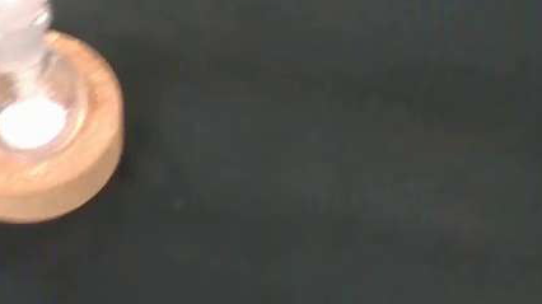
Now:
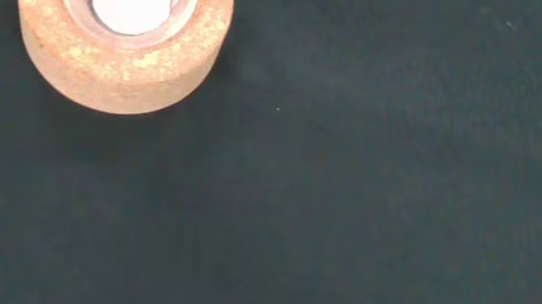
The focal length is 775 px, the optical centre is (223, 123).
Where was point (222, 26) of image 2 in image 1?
[109, 132]
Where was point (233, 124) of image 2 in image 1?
[134, 221]
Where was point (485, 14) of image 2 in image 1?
[374, 100]
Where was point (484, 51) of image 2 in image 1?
[374, 134]
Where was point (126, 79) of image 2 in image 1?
[19, 188]
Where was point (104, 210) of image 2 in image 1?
out of view
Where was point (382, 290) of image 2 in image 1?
out of view
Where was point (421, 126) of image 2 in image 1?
[315, 208]
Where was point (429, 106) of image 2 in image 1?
[322, 188]
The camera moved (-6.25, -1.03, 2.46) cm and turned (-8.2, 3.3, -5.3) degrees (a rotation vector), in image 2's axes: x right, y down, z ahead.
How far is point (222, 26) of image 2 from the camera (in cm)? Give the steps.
In image 1: (109, 132)
Lens distortion: small
Without the rotation = (109, 132) rotated by (8.2, -3.3, 5.3) degrees = (66, 7)
Parallax in x = 66 - 222 = -156 px
Pixels from centre = 66 - 223 = -157 px
Depth = (focal length * move right - pixels from centre * move ahead) / parallax = (775 * (-6.25) - (-157) * 2.46) / (-156) = (-4843.75 - (-386.22)) / (-156) = -4457.53 / (-156) = 28.6 cm
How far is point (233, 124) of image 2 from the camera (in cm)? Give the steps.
In image 1: (134, 221)
Lens distortion: small
Without the rotation = (134, 221) rotated by (8.2, -3.3, 5.3) degrees = (86, 99)
Parallax in x = 86 - 233 = -147 px
Pixels from centre = 86 - 223 = -137 px
Depth = (focal length * move right - pixels from centre * move ahead) / parallax = (775 * (-6.25) - (-137) * 2.46) / (-147) = (-4843.75 - (-337.02)) / (-147) = -4506.73 / (-147) = 30.7 cm
